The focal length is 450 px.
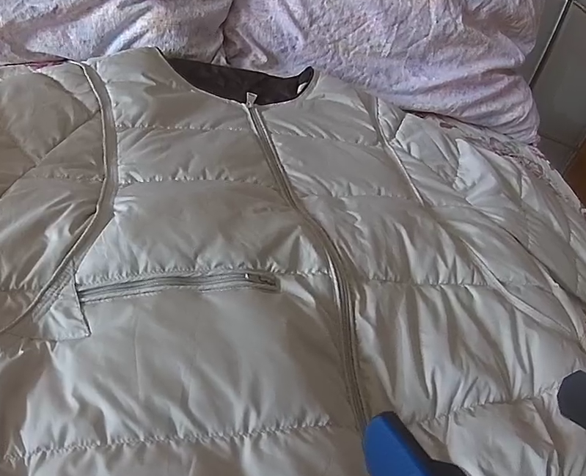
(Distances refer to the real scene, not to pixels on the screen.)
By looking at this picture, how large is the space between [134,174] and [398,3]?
46.7 cm

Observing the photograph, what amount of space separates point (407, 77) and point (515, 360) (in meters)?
0.455

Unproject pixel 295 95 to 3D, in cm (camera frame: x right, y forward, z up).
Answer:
(0.9, 52.6, 17.0)

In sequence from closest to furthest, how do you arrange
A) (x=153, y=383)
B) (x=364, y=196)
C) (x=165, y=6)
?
(x=153, y=383)
(x=364, y=196)
(x=165, y=6)

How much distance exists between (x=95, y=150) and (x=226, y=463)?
11.06 inches

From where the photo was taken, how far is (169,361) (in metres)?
0.216

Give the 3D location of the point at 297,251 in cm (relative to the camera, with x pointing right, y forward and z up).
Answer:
(0.3, 30.0, -0.9)

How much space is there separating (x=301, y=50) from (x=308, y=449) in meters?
0.518

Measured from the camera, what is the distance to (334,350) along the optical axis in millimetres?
267

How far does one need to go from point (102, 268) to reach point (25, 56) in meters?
0.394

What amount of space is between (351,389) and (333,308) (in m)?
0.053

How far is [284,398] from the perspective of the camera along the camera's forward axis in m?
0.222

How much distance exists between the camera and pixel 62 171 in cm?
31.6

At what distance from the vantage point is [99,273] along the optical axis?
24.9cm

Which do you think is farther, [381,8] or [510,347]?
[381,8]

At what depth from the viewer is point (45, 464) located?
0.553 feet

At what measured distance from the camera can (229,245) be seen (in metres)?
0.279

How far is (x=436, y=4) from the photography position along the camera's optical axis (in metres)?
0.582

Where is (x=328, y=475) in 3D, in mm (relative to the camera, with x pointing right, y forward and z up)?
(23, 202, -116)

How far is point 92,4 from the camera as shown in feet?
1.499

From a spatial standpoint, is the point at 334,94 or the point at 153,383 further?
the point at 334,94

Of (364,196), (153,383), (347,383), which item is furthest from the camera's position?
(364,196)

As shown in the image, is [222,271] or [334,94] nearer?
[222,271]
